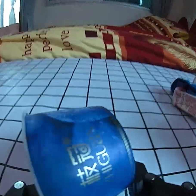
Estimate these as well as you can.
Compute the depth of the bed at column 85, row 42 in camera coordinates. Approx. 47.6 cm
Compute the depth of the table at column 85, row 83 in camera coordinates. Approx. 29.4 cm
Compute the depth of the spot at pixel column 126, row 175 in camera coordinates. Approx. 6.7 cm
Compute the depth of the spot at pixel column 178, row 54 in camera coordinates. Approx. 49.2 cm
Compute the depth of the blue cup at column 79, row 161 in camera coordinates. Approx. 5.6 cm
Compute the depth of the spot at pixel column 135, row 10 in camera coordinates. Approx. 159.6 cm
